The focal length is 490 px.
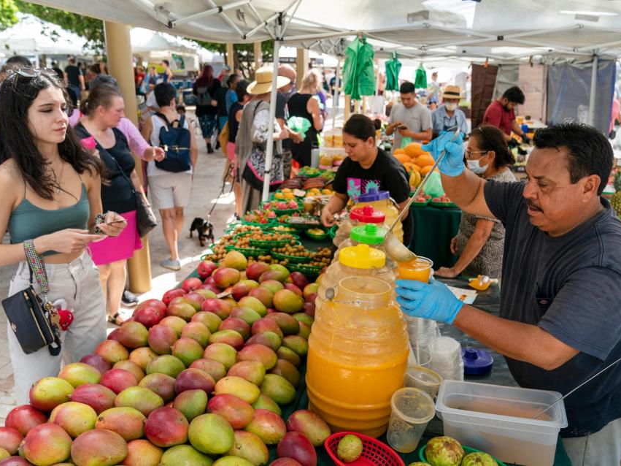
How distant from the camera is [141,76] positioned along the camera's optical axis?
16.9m

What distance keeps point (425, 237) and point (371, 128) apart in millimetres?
1986

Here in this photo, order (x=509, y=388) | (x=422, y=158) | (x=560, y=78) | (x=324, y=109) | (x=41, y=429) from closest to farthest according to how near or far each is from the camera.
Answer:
(x=41, y=429) → (x=509, y=388) → (x=422, y=158) → (x=560, y=78) → (x=324, y=109)

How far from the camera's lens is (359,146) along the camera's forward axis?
3.75 meters

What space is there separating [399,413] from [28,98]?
220 cm

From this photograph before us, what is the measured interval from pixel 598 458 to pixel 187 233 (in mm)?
6408

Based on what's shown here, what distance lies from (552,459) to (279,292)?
1.42 m

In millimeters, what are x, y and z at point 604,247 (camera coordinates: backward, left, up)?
(-1719, -1035, -53)

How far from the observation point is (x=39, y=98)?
2.38m

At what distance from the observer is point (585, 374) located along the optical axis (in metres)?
1.92

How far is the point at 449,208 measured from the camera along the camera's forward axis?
205 inches

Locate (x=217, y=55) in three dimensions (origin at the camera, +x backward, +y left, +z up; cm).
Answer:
(-2836, 538, 1028)

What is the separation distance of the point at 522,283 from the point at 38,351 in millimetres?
2353

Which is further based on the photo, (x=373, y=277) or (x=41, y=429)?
(x=373, y=277)

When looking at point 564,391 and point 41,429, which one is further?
point 564,391

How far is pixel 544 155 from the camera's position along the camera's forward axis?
1854 millimetres

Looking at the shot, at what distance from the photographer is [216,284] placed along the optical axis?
2892mm

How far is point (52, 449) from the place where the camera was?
144 centimetres

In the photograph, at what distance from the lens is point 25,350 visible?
2.33 m

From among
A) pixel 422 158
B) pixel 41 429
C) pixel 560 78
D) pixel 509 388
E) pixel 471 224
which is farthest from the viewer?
pixel 560 78

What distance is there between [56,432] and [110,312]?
11.2ft

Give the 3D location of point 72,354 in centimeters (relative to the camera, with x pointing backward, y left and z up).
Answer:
(-273, 133, -68)
